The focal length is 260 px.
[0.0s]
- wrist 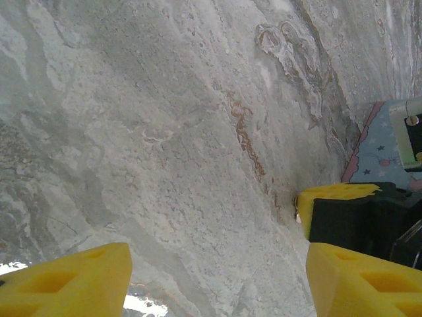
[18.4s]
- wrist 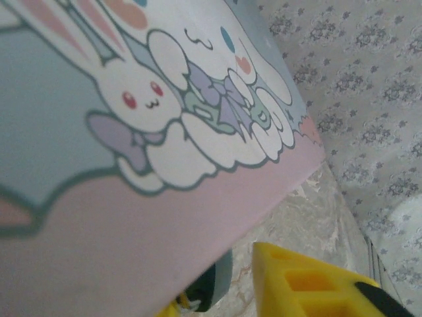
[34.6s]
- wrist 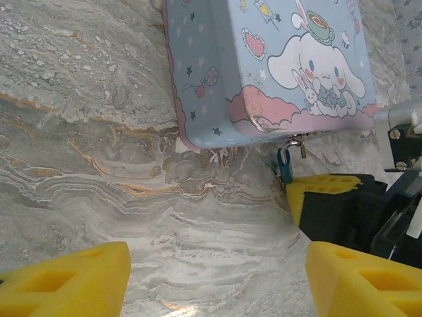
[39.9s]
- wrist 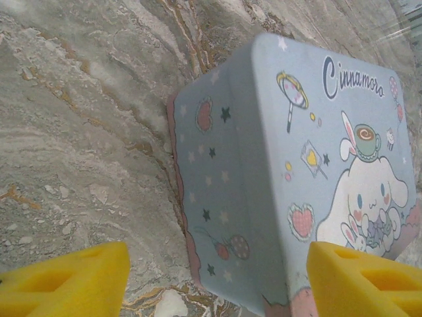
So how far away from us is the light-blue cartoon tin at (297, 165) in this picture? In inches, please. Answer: 4.1
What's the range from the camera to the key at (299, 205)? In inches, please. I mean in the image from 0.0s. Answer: 8.8
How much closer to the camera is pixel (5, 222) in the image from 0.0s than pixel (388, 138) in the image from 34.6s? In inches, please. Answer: 1.6
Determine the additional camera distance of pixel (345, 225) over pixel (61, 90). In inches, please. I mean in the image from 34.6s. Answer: 1.7
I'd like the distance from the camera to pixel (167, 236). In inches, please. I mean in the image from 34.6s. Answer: 6.9
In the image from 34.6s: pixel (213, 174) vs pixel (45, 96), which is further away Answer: pixel (213, 174)
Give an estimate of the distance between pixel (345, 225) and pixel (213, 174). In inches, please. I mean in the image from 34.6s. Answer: 4.2
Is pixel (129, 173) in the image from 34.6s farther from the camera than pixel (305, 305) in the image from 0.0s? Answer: No
